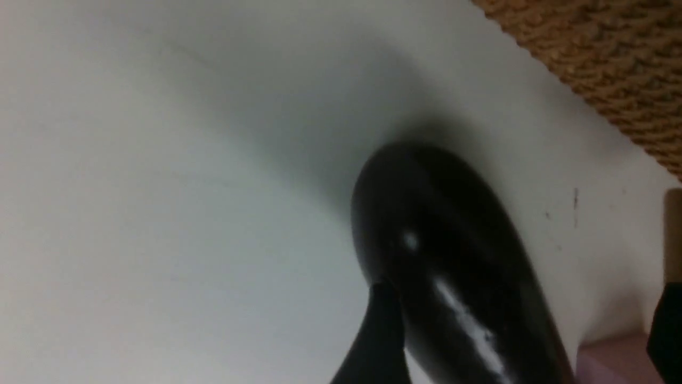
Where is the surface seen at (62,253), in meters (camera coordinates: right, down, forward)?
(-0.076, 0.015, 0.131)

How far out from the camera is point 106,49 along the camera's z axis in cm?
12.7

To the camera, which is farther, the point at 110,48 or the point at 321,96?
the point at 321,96

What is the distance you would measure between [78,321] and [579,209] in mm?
178

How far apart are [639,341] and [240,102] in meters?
0.189

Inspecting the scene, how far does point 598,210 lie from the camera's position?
0.193 m

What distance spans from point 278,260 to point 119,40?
3.00 inches

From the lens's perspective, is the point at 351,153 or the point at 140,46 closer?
the point at 140,46

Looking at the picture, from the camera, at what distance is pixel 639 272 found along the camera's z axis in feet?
0.677

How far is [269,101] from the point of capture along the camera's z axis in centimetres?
14.3

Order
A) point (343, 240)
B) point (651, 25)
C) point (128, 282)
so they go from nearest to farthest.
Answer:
point (651, 25)
point (128, 282)
point (343, 240)

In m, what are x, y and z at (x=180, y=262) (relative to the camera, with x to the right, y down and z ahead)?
(-0.048, 0.019, 0.142)

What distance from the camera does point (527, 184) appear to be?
0.587 ft

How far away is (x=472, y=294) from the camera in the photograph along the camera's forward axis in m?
0.130

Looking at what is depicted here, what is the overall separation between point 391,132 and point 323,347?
75mm

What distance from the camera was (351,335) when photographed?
165 mm

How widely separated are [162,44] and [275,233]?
0.063 meters

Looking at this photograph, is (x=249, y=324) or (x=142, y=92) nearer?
(x=142, y=92)

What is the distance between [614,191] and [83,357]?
7.74 inches

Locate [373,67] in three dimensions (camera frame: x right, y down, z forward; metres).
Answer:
(0.010, -0.041, 0.152)

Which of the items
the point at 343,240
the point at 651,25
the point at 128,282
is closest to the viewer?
the point at 651,25

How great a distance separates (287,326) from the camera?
6.16 inches

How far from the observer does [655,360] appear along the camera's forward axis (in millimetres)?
118
